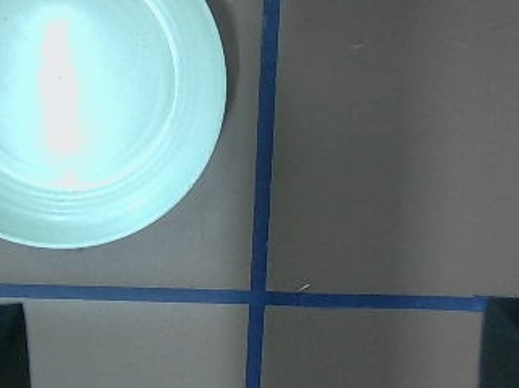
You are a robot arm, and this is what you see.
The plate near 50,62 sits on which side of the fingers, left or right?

Pretty sure it's left.

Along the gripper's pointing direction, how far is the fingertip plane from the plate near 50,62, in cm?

Around 29.1 cm forward.

